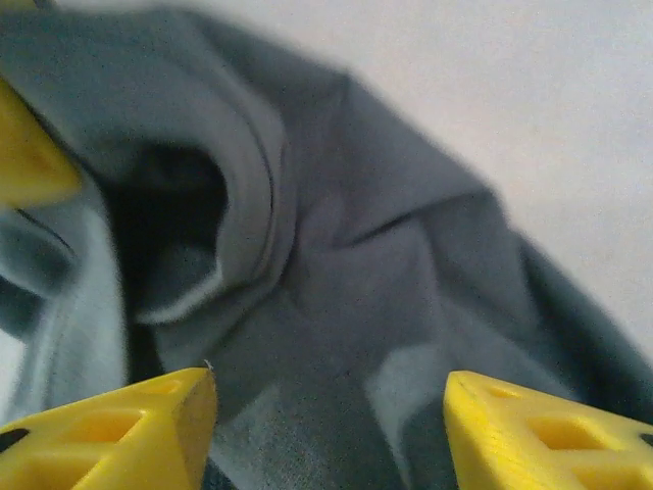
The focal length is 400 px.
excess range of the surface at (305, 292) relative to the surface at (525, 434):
7.2 cm
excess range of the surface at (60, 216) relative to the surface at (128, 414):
3.3 cm
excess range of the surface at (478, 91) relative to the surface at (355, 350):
7.9 cm
